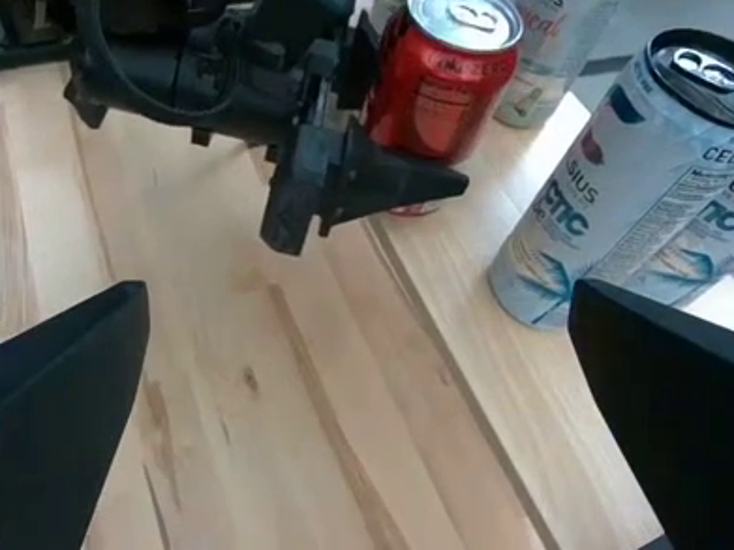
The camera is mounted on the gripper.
Query: If the gripper moved sideways into the red can @ (451, 40), which side of the gripper, right or left, would trail behind the contact, as the camera sees it?
Result: left
Query: To carry something from the silver-topped can @ (688, 121) over to the red can @ (451, 40), which direction in the camera image does the arm travel, right or left?
Result: left
Query: If you faced the camera, which of your ears, left or right, would be farther from the silver-topped can @ (688, 121)?
Result: right
